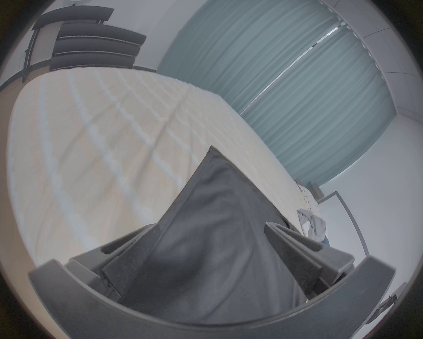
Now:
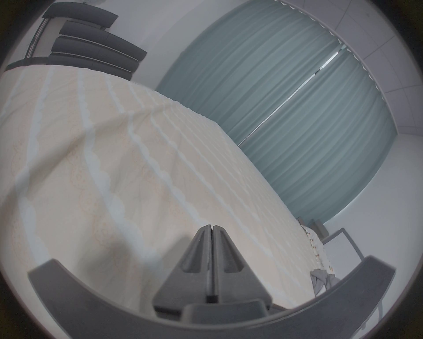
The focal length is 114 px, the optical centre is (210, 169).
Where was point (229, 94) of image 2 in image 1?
[229, 67]
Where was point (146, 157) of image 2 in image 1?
[194, 118]
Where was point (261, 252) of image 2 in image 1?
[249, 165]
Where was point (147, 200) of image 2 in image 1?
[201, 131]
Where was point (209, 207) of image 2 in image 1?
[221, 139]
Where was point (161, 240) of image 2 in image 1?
[208, 142]
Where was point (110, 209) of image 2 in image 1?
[192, 132]
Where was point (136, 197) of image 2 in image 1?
[197, 130]
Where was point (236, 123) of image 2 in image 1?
[237, 94]
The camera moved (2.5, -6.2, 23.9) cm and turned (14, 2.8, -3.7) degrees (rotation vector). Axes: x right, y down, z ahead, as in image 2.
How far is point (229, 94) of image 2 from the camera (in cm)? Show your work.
In image 1: (229, 67)
Lens distortion: too large to triangulate
Depth ≈ 122.4 cm
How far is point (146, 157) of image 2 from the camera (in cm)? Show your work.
In image 1: (194, 118)
Lens distortion: too large to triangulate
Depth ≈ 14.4 cm
